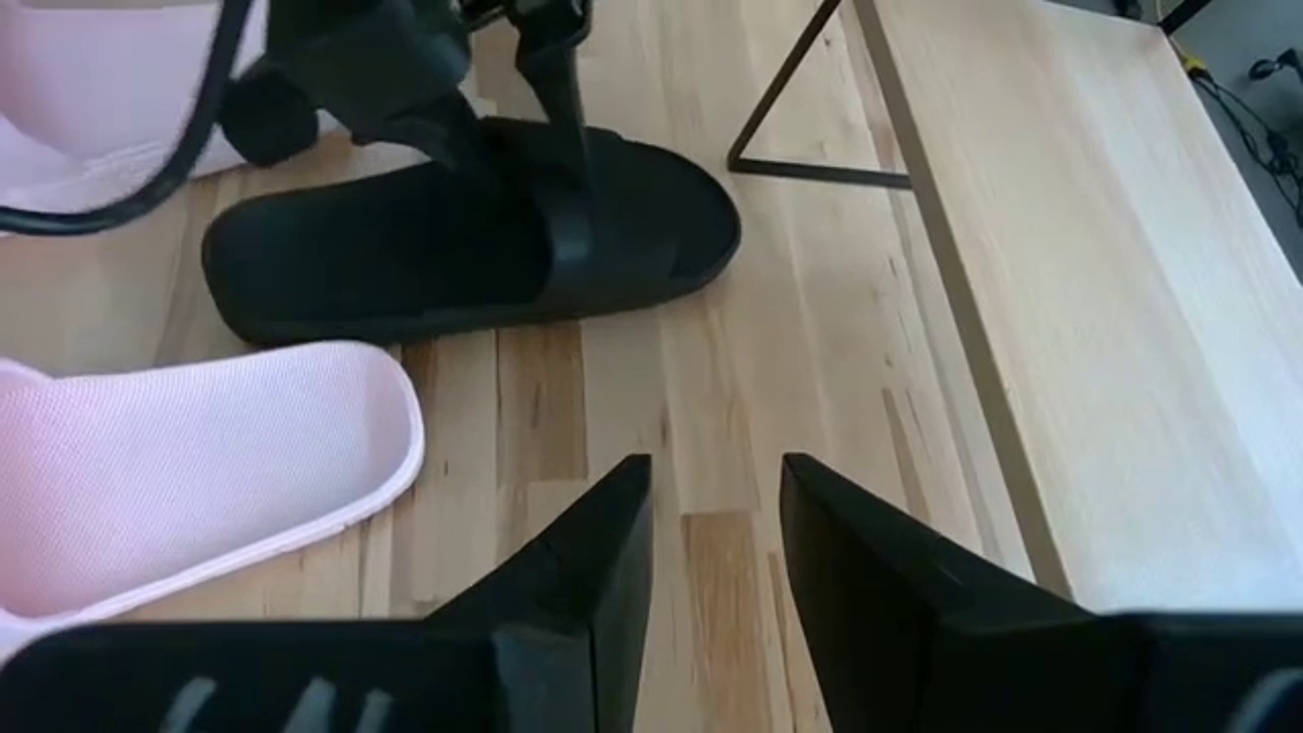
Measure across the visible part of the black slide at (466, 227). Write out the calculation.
Actual size ≈ 25.5 cm
Endpoints: (205, 263), (723, 192)
Apparent size = sqrt((723 - 205)^2 + (263 - 192)^2) = 523 px
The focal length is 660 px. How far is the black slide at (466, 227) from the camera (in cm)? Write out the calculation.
Depth = focal length * actual size / apparent size = 660 * 25.5 / 523 = 32.2 cm
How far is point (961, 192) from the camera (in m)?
0.258
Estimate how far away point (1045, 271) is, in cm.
25.5
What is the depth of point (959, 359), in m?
0.421
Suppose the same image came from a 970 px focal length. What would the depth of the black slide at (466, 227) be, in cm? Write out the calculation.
Depth = focal length * actual size / apparent size = 970 * 25.5 / 523 = 47.3 cm
